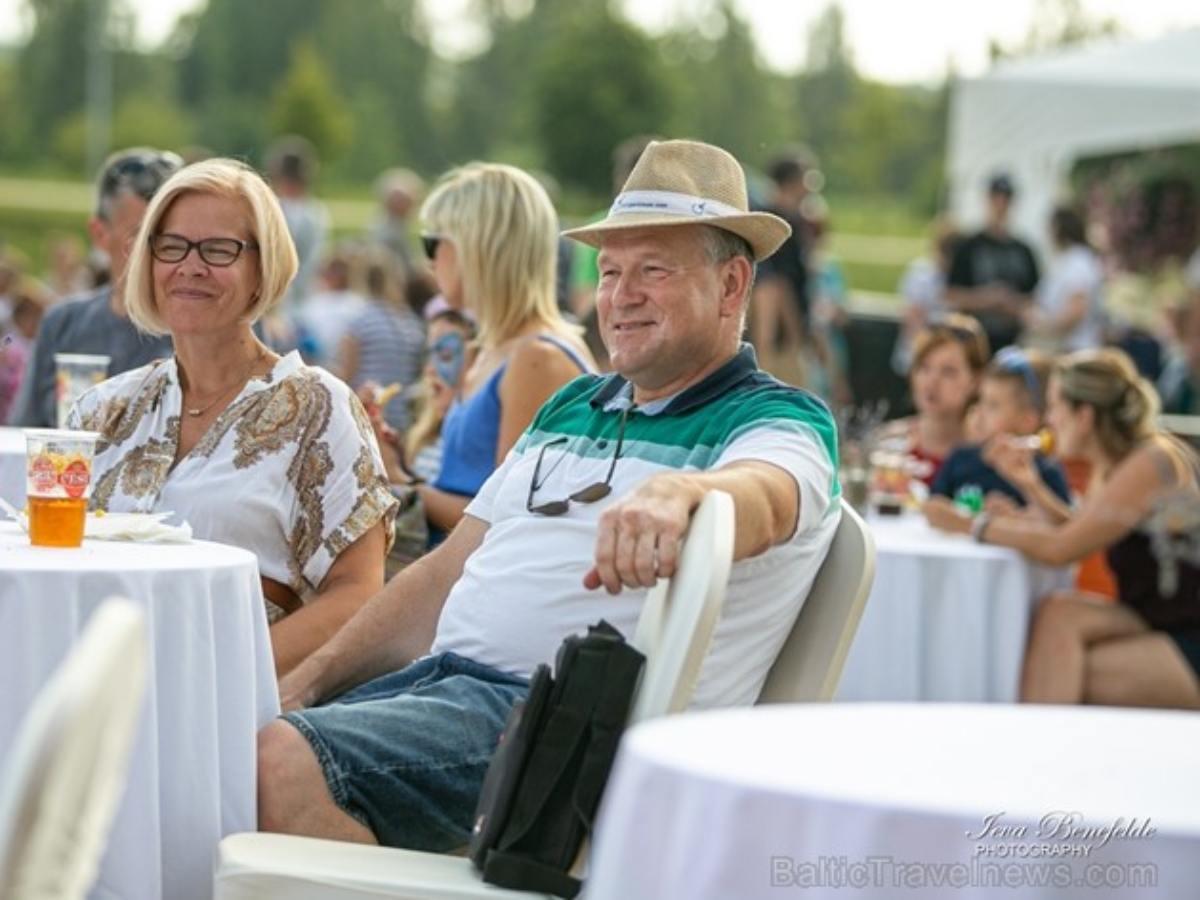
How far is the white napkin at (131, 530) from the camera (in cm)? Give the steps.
Edge pixels: (84, 528), (191, 530)
Physical size ≈ 18.6 cm
Apparent size = √((191 − 84)² + (530 − 528)²) = 107 px
Focal length ≈ 4270 px
Distance from the camera = focal length × physical size / apparent size = 4270 × 18.6 / 107 = 742.3 cm
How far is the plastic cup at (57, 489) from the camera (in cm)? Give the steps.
Edge pixels: (62, 429), (61, 548)
Physical size ≈ 20.0 cm
Apparent size = √((62 − 61)² + (548 − 429)²) = 119 px
Distance from the camera = focal length × physical size / apparent size = 4270 × 20.0 / 119 = 717.6 cm
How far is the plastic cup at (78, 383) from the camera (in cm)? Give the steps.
Edge pixels: (62, 353), (62, 428)
Physical size ≈ 20.7 cm
Apparent size = 428 − 353 = 75 px
Distance from the camera = focal length × physical size / apparent size = 4270 × 20.7 / 75 = 1178.5 cm
